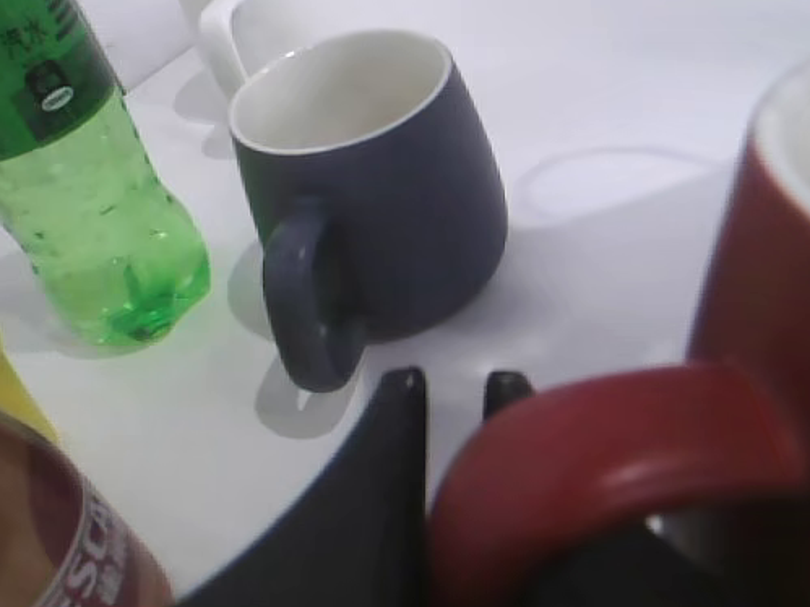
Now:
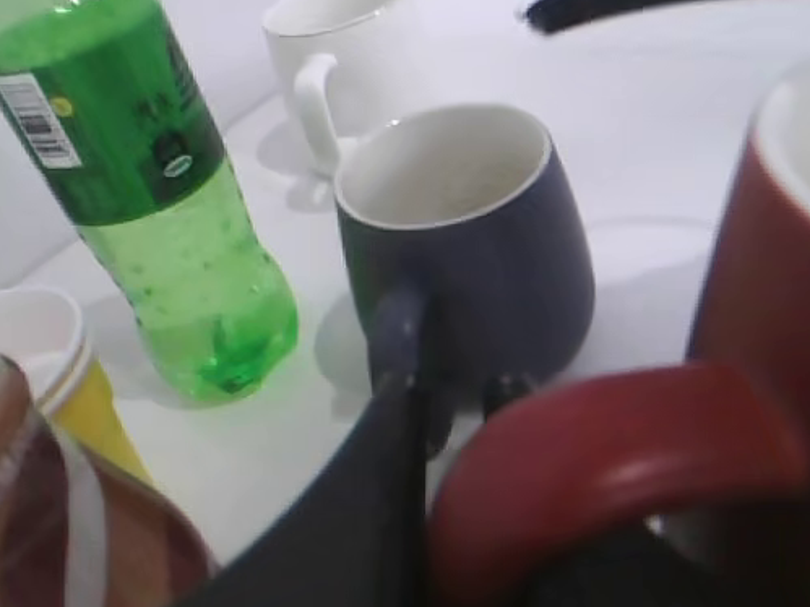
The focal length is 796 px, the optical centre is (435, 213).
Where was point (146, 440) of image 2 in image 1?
[52, 392]
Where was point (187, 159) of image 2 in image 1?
[67, 92]
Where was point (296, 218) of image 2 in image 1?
[210, 163]
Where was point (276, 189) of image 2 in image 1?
[192, 137]
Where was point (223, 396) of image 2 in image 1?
[133, 344]
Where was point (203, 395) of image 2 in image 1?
[112, 343]
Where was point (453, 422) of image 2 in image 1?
[362, 355]
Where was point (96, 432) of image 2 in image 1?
out of view
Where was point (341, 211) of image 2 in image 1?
[236, 141]
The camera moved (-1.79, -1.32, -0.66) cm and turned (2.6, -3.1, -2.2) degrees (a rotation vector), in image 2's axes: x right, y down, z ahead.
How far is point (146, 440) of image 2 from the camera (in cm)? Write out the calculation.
Match in image 1: (52, 392)
Lens distortion: small
Corrected for the turn = (52, 392) rotated by (-2.6, 3.1, 2.2) degrees = (93, 412)
Disparity in x = 93 − 146 = -53 px
Pixels from centre = 93 − 435 = -342 px
Depth = (focal length × move right − pixels from centre × move ahead) / disparity = (796 × (-1.79) − (-342) × (-0.66)) / (-53) = (-1424.84 − 225.72) / (-53) = -1650.56 / (-53) = 31.1 cm
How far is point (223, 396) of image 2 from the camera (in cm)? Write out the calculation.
Match in image 1: (133, 344)
Lens distortion: small
Corrected for the turn = (133, 344) rotated by (-2.6, 3.1, 2.2) degrees = (174, 368)
Disparity in x = 174 − 223 = -49 px
Pixels from centre = 174 − 435 = -261 px
Depth = (focal length × move right − pixels from centre × move ahead) / disparity = (796 × (-1.79) − (-261) × (-0.66)) / (-49) = (-1424.84 − 172.26) / (-49) = -1597.1 / (-49) = 32.6 cm
